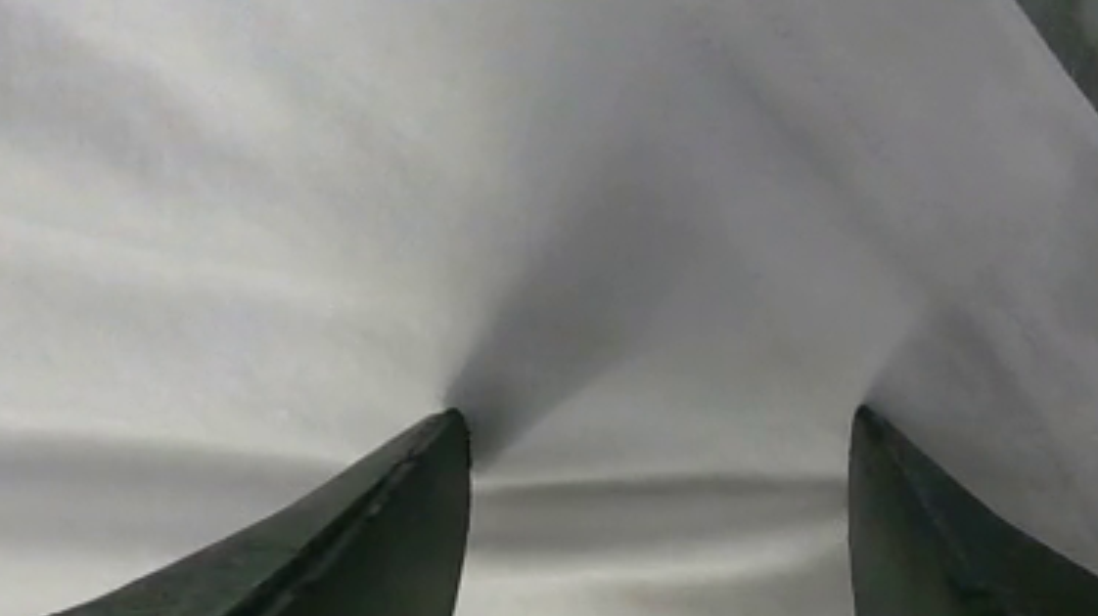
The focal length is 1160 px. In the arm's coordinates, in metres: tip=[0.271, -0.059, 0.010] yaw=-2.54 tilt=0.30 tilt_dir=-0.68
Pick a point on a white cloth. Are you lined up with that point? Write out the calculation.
White cloth: at (297, 27)
Going straight down, the gripper lands at: (655, 439)
Error right in the picture ≈ -0.038 m
Error up in the picture ≈ 0.054 m
Picture right, in the arm's axes = (cos(yaw), sin(yaw)) = (cos(-2.54), sin(-2.54)) = (-0.824, -0.566)
Picture up, in the arm's axes = (-sin(yaw), cos(yaw)) = (0.566, -0.824)
Move = error right * picture right + error up * picture up = -0.038 * (-0.824, -0.566) + 0.054 * (0.566, -0.824) = (0.062, -0.023) m
New position = tip + move = (0.271, -0.059) + (0.062, -0.023) = (0.333, -0.082) m
Distance to move = sqrt(0.062^2 + (-0.023)^2) = 0.066 m
Lined up (within 0.02 m)? 0.066 >= 0.02, so no
